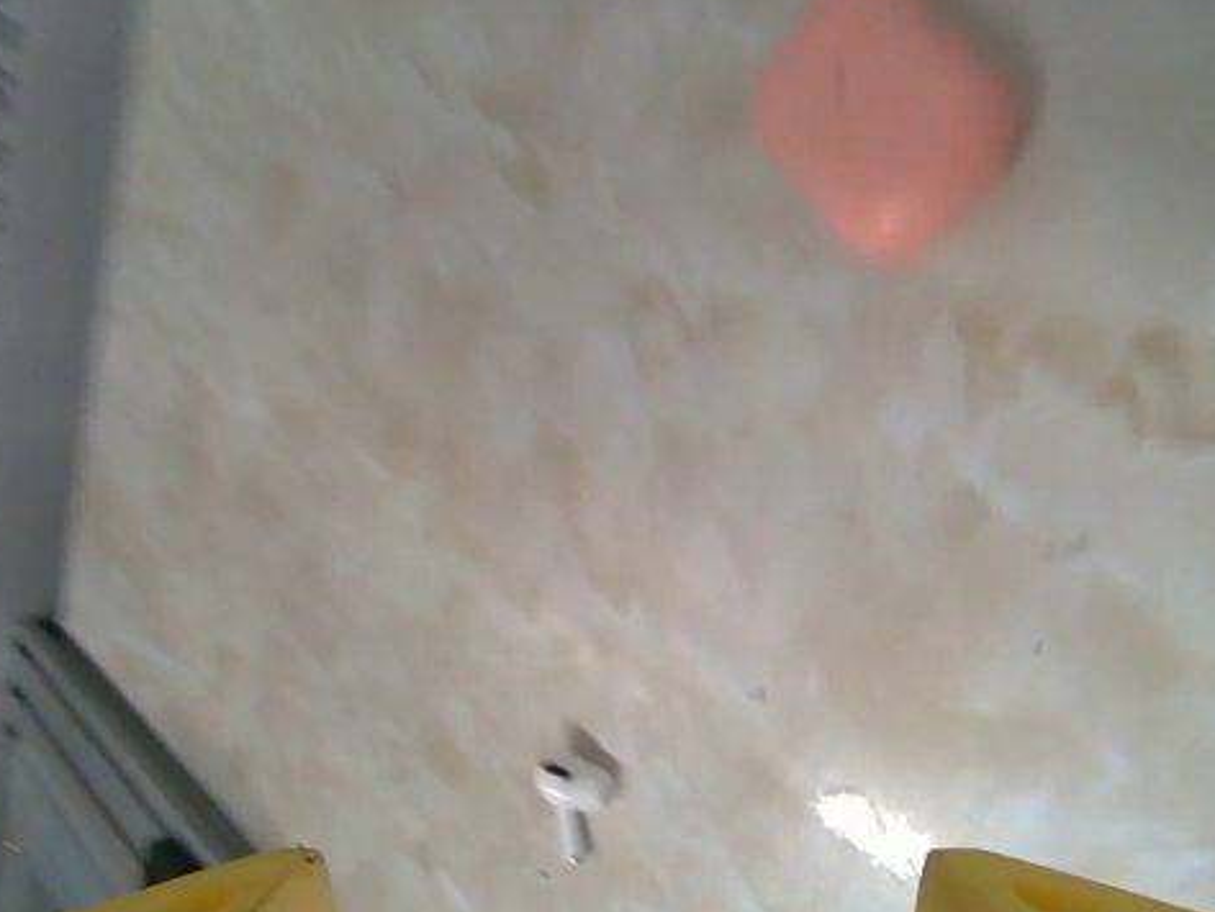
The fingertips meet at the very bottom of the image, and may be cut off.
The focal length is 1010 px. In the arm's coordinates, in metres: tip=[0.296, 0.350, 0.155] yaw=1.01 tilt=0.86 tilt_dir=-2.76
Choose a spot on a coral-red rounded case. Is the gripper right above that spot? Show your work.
Coral-red rounded case: pixel (890, 114)
Spot straight below the gripper: (1118, 697)
Gap right in the image ≈ -0.036 m
Gap up in the image ≈ 0.119 m
Image right, in the arm's axes = (cos(yaw), sin(yaw)) = (cos(1.01), sin(1.01)) = (0.532, 0.847)
Image up, in the arm's axes = (-sin(yaw), cos(yaw)) = (-0.847, 0.532)
Move = gap right * image right + gap up * image up = -0.036 * (0.532, 0.847) + 0.119 * (-0.847, 0.532) = (-0.120, 0.033) m
Target = tip + move = (0.296, 0.350) + (-0.120, 0.033) = (0.176, 0.383) m
Length of the move = sqrt((-0.120)^2 + 0.033^2) = 0.124 m
Lined up (within 0.02 m)? 0.124 >= 0.02, so no
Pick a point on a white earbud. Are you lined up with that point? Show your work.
White earbud: pixel (574, 795)
Spot straight below the gripper: (1118, 697)
Gap right in the image ≈ -0.142 m
Gap up in the image ≈ -0.042 m
Image right, in the arm's axes = (cos(yaw), sin(yaw)) = (cos(1.01), sin(1.01)) = (0.532, 0.847)
Image up, in the arm's axes = (-sin(yaw), cos(yaw)) = (-0.847, 0.532)
Move = gap right * image right + gap up * image up = -0.142 * (0.532, 0.847) + (-0.042) * (-0.847, 0.532) = (-0.040, -0.143) m
Target = tip + move = (0.296, 0.350) + (-0.040, -0.143) = (0.256, 0.207) m
Length of the move = sqrt((-0.040)^2 + (-0.143)^2) = 0.148 m
Lined up (within 0.02 m)? 0.148 >= 0.02, so no
